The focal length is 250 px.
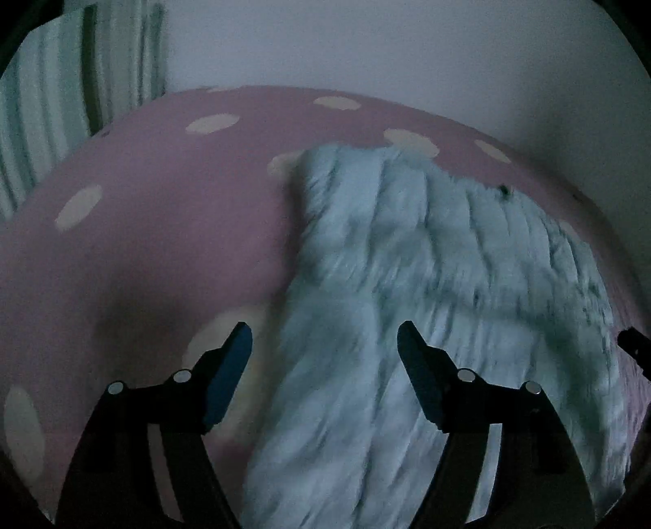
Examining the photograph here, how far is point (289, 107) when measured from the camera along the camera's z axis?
0.44 metres

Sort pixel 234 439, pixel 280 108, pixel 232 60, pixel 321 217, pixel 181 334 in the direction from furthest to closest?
pixel 232 60
pixel 280 108
pixel 321 217
pixel 181 334
pixel 234 439

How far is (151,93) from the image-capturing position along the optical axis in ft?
1.80

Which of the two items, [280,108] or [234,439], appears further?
[280,108]

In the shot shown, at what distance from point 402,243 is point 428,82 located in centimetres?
59.7

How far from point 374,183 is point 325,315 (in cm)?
17.1

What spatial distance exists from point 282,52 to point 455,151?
0.54m

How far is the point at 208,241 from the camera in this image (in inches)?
8.04

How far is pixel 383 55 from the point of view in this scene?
0.47m

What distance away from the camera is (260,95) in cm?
50.1

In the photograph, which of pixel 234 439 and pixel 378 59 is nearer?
pixel 234 439

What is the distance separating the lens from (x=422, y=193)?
26.6 cm

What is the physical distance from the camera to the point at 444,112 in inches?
21.74

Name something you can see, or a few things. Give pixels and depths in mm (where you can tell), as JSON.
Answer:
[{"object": "pale blue fluffy garment", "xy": [427, 285], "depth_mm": 182}, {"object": "plain white wall", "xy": [407, 53]}]

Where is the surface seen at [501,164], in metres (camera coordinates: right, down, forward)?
(0.402, -0.229, 0.433)

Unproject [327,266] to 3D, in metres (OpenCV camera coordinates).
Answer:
(0.001, 0.001, 0.178)

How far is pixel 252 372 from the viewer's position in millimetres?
142

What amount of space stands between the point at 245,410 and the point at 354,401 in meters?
0.07
